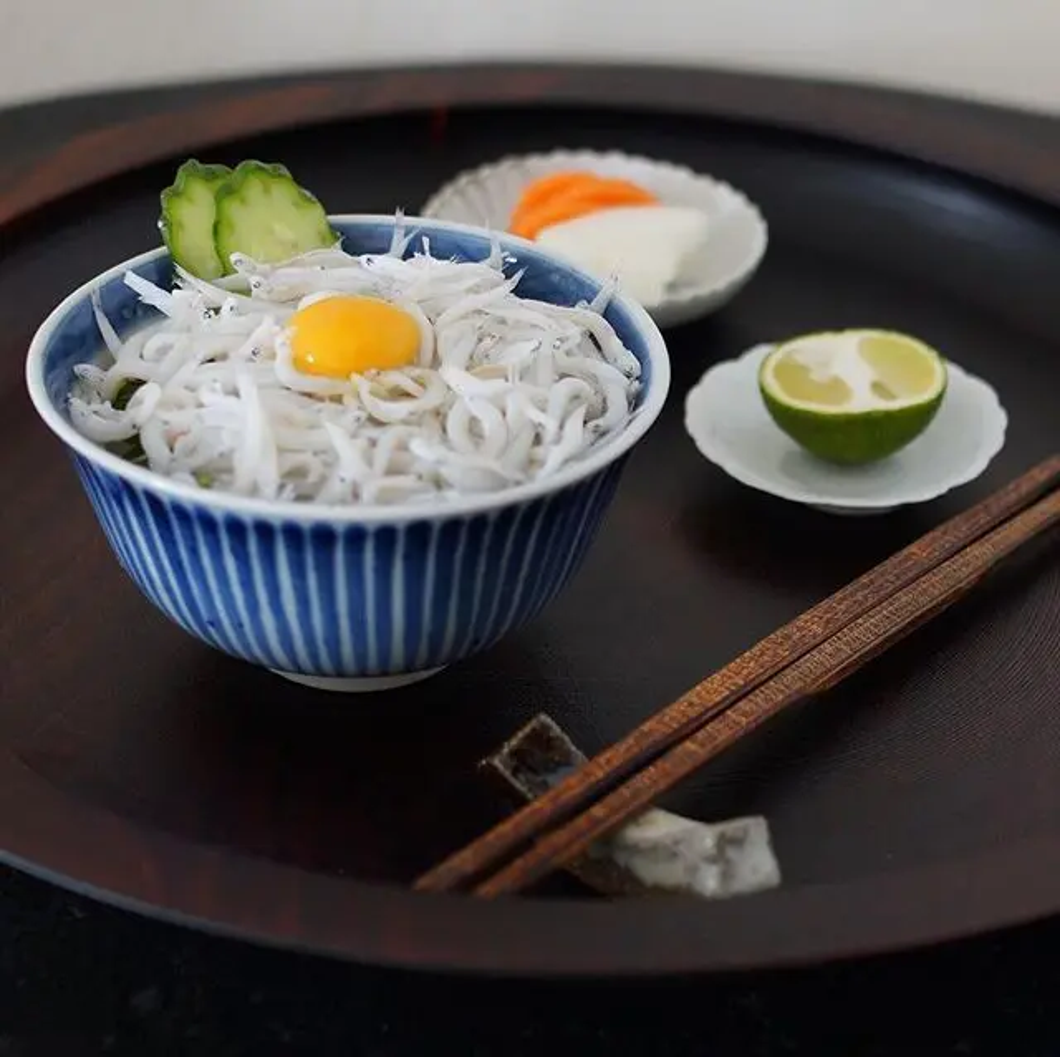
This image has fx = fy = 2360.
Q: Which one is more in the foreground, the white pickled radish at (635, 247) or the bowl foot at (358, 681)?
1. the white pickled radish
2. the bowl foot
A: 2
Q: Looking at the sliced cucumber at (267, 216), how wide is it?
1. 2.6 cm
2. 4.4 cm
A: 1
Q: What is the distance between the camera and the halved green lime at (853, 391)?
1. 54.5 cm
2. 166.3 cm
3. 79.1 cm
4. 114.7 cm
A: 1
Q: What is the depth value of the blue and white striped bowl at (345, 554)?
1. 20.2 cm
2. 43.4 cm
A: 2
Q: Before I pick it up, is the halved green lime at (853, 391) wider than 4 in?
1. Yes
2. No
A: 2
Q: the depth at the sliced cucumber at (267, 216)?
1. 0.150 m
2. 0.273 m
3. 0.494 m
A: 3
